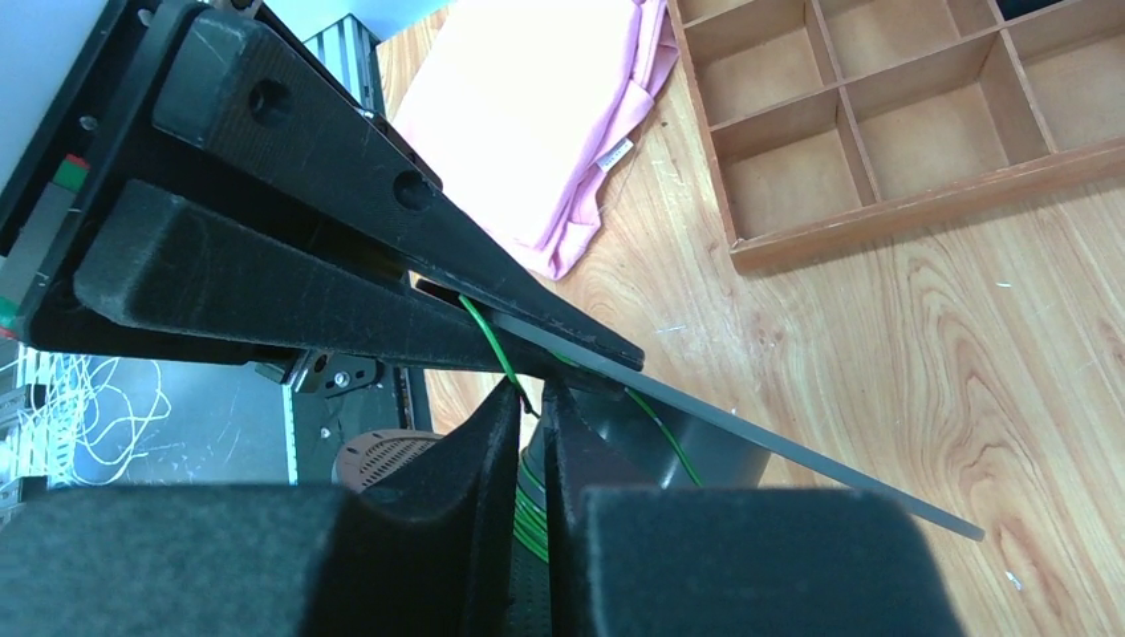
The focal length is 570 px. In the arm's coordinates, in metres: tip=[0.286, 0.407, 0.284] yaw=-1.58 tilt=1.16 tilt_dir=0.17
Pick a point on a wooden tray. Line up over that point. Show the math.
Wooden tray: pixel (896, 113)
Spot straight below the gripper: (696, 435)
Gap right in the picture ≈ 0.145 m
Gap up in the picture ≈ 0.206 m
Picture right, in the arm's axes = (cos(yaw), sin(yaw)) = (cos(-1.58), sin(-1.58)) = (-0.009, -1.000)
Picture up, in the arm's axes = (-sin(yaw), cos(yaw)) = (1.000, -0.009)
Move = gap right × picture right + gap up × picture up = 0.145 × (-0.009, -1.000) + 0.206 × (1.000, -0.009) = (0.205, -0.147) m
New position = tip + move = (0.286, 0.407) + (0.205, -0.147) = (0.491, 0.260) m
Length of the move = √(0.205² + (-0.147)²) = 0.252 m
Lined up before moving (within 0.02 m)? 0.252 ≥ 0.02, so no
